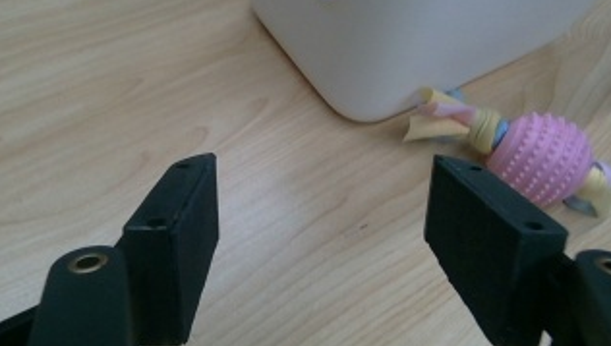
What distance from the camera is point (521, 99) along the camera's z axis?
34.2 centimetres

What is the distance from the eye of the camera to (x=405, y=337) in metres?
0.234

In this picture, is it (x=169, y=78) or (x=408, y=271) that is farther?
(x=169, y=78)

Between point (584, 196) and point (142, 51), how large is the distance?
0.317 meters

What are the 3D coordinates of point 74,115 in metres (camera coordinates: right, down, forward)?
(-0.156, -0.039, 0.273)

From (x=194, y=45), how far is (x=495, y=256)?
0.296 metres

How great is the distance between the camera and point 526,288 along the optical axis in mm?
74

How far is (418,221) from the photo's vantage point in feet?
0.891

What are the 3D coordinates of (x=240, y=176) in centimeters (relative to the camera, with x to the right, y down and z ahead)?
(-4.2, 0.2, 26.8)

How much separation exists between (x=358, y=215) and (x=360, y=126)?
7.0 centimetres

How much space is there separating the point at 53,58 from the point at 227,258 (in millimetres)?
200

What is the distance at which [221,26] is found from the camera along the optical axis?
33.7 centimetres

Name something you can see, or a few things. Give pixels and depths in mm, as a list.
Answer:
- pink spiky ball toy (540, 157): 250 mm

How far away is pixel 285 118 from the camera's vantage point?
297mm

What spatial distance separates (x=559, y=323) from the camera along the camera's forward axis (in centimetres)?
7.0

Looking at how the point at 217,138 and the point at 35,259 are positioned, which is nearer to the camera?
the point at 35,259

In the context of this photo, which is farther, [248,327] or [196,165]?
[248,327]

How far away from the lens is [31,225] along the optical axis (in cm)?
23.1
